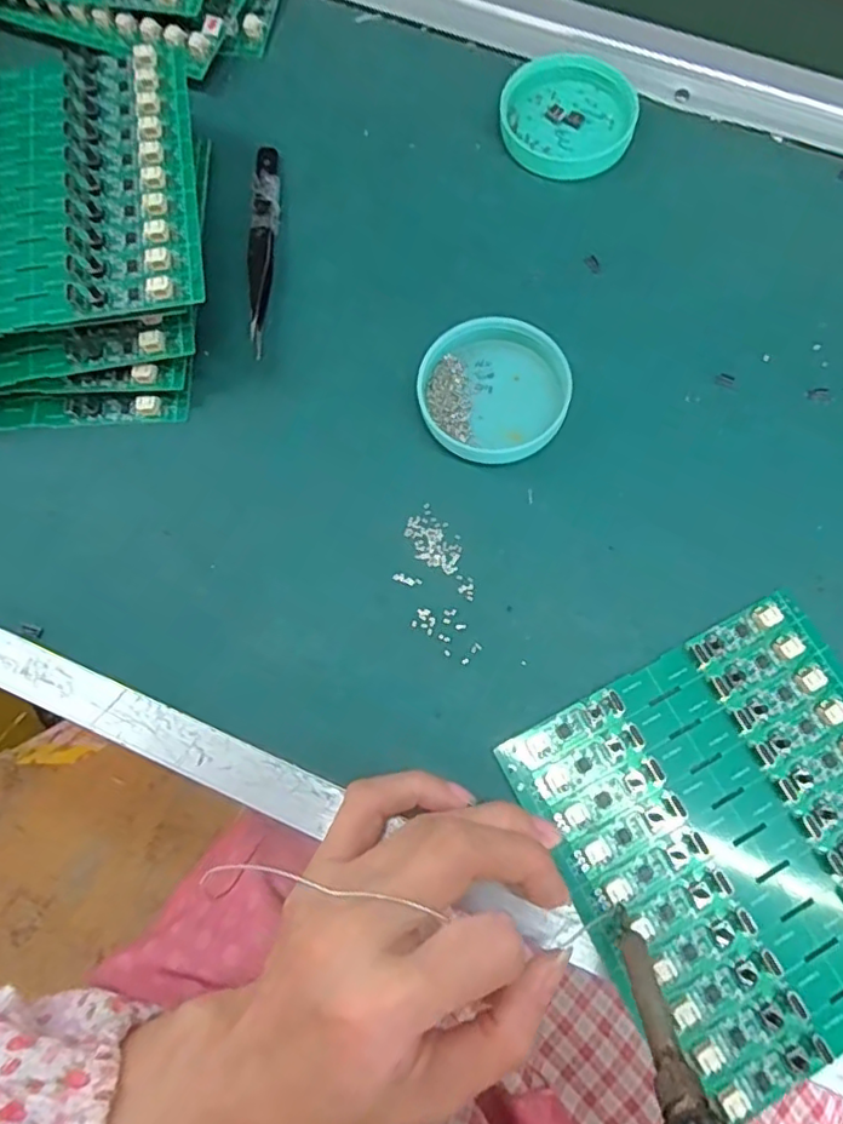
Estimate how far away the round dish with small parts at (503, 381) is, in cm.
30.3
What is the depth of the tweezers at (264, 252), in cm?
32.9
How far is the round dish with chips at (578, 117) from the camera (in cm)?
34.6
